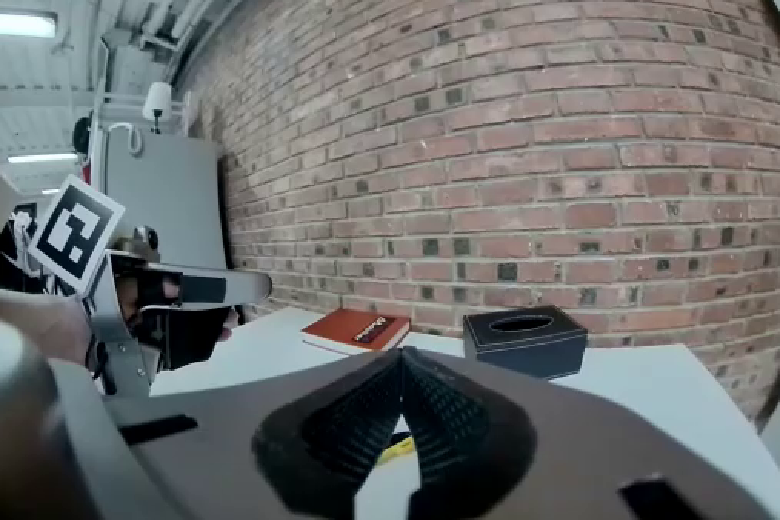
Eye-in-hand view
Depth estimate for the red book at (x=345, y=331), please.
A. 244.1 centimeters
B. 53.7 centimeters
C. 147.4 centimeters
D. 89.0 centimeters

B

